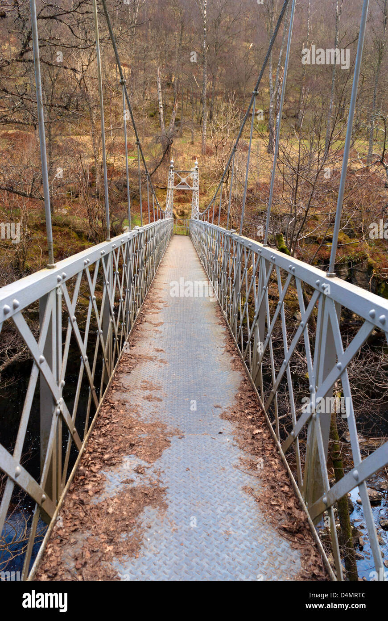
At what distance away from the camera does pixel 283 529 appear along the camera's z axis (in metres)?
1.45

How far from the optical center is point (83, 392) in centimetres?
888

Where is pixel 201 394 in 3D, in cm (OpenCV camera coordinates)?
(5, 55, 253)

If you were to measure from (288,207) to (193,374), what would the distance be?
17.8 ft

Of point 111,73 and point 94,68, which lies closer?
point 94,68

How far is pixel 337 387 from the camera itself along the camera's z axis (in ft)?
17.4

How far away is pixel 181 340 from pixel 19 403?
625 cm

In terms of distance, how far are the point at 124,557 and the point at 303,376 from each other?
171 inches

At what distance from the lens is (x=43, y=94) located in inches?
323

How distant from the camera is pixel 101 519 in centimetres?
146

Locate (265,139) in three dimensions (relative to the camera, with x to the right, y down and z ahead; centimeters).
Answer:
(136, -324, 730)

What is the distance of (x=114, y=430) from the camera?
2080mm

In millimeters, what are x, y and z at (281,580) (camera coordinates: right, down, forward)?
(283, 870, 1238)

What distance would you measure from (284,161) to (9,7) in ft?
16.1

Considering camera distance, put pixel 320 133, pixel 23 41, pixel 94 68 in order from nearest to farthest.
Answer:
pixel 23 41 → pixel 320 133 → pixel 94 68

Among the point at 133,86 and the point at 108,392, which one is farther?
the point at 133,86

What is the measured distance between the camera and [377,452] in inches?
35.9

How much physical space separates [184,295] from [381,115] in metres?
4.01

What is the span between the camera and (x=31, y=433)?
293 inches

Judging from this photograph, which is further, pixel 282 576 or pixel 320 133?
pixel 320 133

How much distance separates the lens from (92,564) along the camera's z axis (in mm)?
1260

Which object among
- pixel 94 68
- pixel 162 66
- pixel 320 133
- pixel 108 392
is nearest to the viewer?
pixel 108 392

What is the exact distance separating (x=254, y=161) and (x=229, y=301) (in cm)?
980
